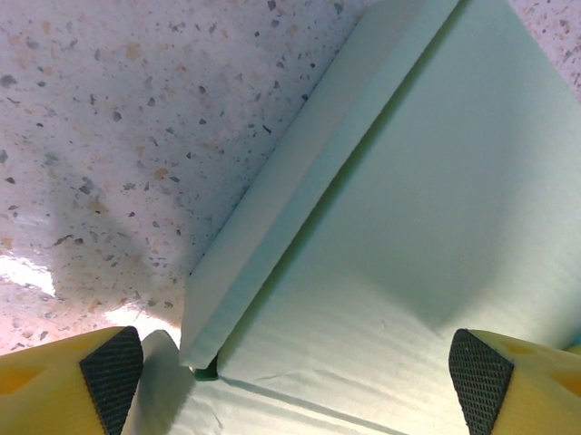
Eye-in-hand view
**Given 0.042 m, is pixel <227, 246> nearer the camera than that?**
No.

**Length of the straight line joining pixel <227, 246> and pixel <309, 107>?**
About 0.045 m, straight-line.

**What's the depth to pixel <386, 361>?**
Roughly 0.096 m.

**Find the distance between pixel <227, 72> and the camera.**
Roughly 0.097 m.

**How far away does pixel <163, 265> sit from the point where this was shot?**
Somewhere near 0.108 m.

